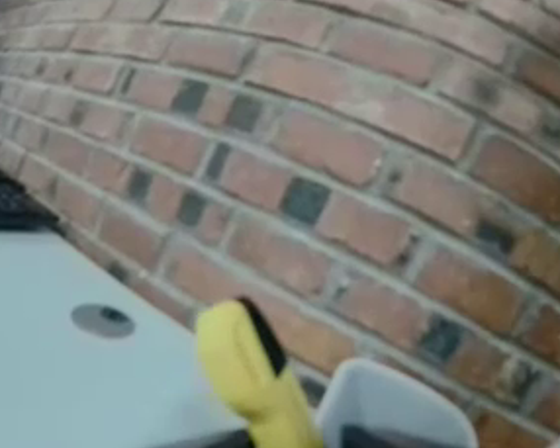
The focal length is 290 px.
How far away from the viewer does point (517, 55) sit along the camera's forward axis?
0.237 m

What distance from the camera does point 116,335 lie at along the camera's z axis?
0.221 meters

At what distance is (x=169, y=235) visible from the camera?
1.058 ft

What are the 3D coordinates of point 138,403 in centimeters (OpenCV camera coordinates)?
(-9.6, 11.4, 16.0)

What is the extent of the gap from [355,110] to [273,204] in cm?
12.0

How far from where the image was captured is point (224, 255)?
30.1cm

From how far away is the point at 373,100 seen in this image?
0.274 m

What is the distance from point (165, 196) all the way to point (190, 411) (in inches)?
9.19

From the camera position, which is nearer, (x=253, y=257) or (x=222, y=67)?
(x=253, y=257)

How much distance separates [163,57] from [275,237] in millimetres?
276

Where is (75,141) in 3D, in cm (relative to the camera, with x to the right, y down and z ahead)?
(-29.3, -12.9, 38.7)

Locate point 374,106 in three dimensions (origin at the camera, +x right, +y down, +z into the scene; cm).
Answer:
(8.8, -11.4, 27.3)

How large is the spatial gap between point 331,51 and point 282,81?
2.29 inches

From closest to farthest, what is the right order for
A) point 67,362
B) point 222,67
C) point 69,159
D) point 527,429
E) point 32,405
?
point 32,405
point 67,362
point 527,429
point 222,67
point 69,159

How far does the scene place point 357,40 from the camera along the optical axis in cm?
28.4

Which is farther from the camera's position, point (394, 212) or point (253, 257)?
point (253, 257)

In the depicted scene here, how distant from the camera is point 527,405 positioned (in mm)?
199

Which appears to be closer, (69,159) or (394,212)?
(394,212)

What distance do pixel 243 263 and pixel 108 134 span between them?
0.260 m

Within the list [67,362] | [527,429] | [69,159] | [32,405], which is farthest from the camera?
[69,159]

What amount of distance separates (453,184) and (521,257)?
92 millimetres

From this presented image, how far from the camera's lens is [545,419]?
19.0cm

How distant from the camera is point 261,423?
8.0cm
